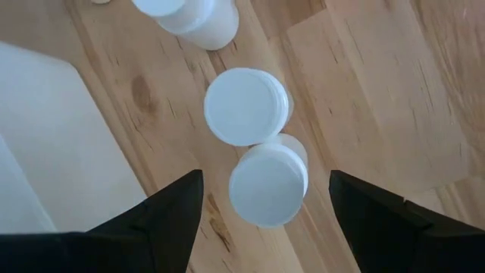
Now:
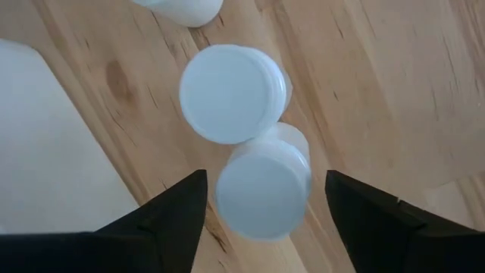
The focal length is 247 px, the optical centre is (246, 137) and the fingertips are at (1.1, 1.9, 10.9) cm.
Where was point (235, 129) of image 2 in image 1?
[247, 134]
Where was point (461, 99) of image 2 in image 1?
[436, 119]
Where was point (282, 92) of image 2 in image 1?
[285, 106]
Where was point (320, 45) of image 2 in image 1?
[318, 69]
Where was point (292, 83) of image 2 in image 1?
[293, 100]
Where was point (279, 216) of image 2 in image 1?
[280, 207]
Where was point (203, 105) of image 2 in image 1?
[223, 114]
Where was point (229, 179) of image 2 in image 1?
[241, 174]
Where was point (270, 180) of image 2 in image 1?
[275, 177]
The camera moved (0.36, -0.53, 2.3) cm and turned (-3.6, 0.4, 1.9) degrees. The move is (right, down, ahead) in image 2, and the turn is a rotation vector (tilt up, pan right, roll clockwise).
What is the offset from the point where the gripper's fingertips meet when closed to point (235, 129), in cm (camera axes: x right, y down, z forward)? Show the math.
Same point in image 1: (247, 134)
Lens distortion: small, but there's too little parallax to triangulate reliably
Estimated depth ≈ 9.0 cm
Right of the camera = (x - centre x) · depth / focal length = (235 - 246) · 9.0 / 247 = -0.4 cm
Down from the camera = (y - centre y) · depth / focal length = (129 - 137) · 9.0 / 247 = -0.3 cm
From the fingertips = (right, down, depth) - fingertips = (-0.4, -0.3, 9.0) - (1.1, 1.9, 10.9) = (-1.5, -2.2, -1.9) cm
Between the fingers? no
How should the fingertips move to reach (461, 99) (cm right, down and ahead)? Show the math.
Same point in image 1: (436, 119)
Lens distortion: small
Without the rotation = (436, 119) rotated by (3.6, -0.4, -1.9) degrees = (434, 97)
Shift in x = 434 - 461 = -27 px
Pixels from centre = 434 - 246 = 188 px
Depth = (focal length · move right - pixels from centre · move ahead) / shift = (247 · 0.36 - 188 · 2.3) / (-27) = (88.92 - 432.4) / (-27) = -343.48 / (-27) = 12.7 cm
Right of the camera ≈ 11.2 cm
Down from the camera ≈ -2.0 cm
From the fingertips = (right, down, depth) - fingertips = (11.2, -2.0, 12.7) - (1.1, 1.9, 10.9) = (10.1, -3.9, 1.8) cm
Between the fingers? no
